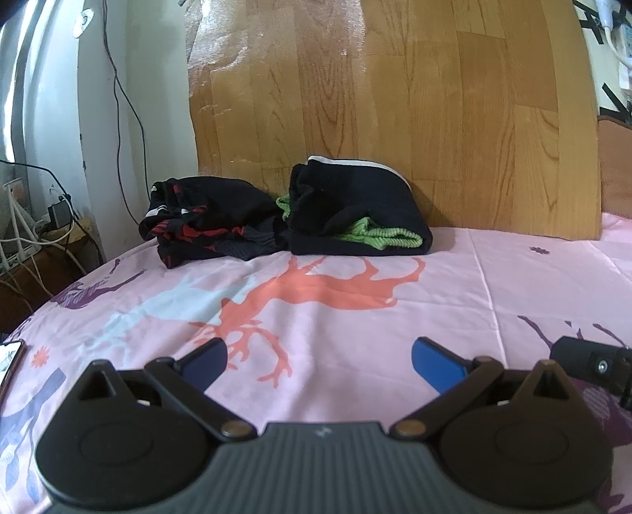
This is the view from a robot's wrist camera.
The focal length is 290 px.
Prompt: Is the spot at pixel column 348, row 43 more in the foreground than the pink bed sheet at column 435, row 285?
Response: no

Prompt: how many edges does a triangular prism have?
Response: A triangular prism has 9 edges.

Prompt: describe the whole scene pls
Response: A dark gripper with blue pads reaches over a bed covered in a pink sheet with deer prints. Two dark folded or bunched fabric items, one with red markings and one with bright green, lie near a wood-look panel. Cables hang and tangle by the wall on the left.

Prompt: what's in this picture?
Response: A gripper facing a bed with a pink patterned sheet and two bundles of dark clothing in front of a wood-look panel.

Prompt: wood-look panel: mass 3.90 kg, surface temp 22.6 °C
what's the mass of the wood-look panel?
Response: The panel's mass is 3.90 kg.

Prompt: Depth to the spot at pixel column 497, row 217, please. Answer in a sentence.
Response: The range from the camera to the spot at pixel column 497, row 217 is 0.44 metres.

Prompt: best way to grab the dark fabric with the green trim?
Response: pinch a raised fold, lift slowly

Prompt: Estimate how far from the lens the spot at pixel column 294, row 313 is. Answer in a sentence.
Response: From the look of it, the spot at pixel column 294, row 313 is 0.25 metres from the camera.

Prompt: Depth of the wooden headboard at column 395, row 111 from the viewer? Answer in a sentence.
Response: The camera sees the wooden headboard at column 395, row 111 at a depth of 0.42 metres.

